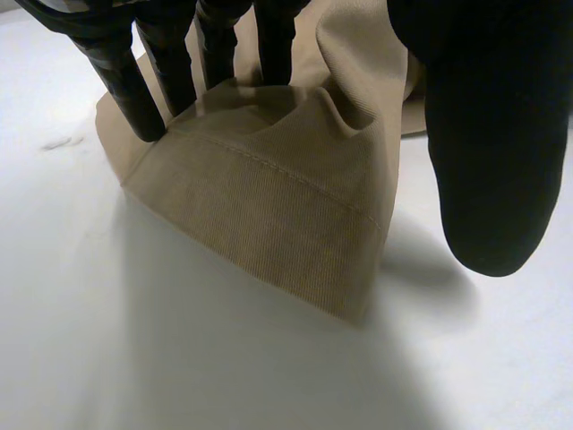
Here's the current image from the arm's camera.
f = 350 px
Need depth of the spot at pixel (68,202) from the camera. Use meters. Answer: 0.176 meters
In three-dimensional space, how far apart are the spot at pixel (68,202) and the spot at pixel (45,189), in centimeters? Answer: 2.0 centimeters
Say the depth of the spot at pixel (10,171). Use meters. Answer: 0.195 meters
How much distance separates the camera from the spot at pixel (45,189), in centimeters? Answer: 18.3 centimeters
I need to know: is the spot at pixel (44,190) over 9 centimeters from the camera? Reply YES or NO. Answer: YES
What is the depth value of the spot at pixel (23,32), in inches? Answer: 18.9 inches
